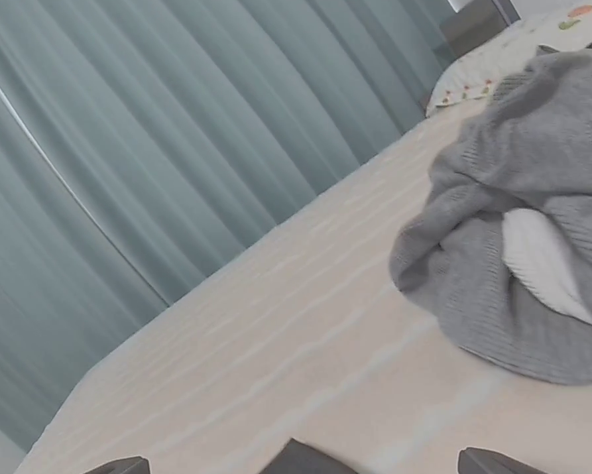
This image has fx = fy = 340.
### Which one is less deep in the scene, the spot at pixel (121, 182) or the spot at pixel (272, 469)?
The spot at pixel (272, 469)

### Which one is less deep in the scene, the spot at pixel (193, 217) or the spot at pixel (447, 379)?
The spot at pixel (447, 379)

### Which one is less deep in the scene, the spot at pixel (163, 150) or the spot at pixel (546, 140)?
The spot at pixel (546, 140)

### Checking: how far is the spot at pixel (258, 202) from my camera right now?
1.36m

